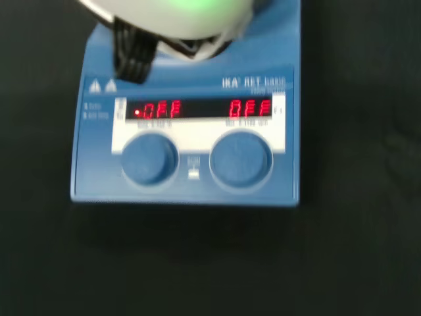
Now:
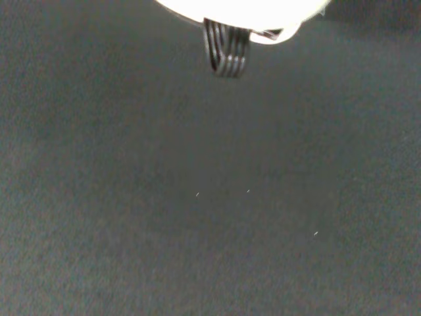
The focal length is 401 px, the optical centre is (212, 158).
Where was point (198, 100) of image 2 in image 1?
out of view
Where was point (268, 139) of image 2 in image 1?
out of view
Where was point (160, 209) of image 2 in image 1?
out of view
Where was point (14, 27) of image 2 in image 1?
out of view
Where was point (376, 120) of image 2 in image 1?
out of view
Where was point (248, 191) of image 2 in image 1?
out of view
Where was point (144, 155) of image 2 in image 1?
out of view
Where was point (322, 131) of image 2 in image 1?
out of view
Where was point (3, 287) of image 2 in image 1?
out of view
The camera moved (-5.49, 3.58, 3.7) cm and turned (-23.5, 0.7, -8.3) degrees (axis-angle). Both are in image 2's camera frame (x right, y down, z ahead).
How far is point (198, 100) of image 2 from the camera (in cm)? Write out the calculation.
Same point in image 1: out of view, so can't triangulate
Estimated depth ~ 24.1 cm
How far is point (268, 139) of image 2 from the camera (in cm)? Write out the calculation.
Same point in image 1: out of view, so can't triangulate
Estimated depth ~ 23.4 cm
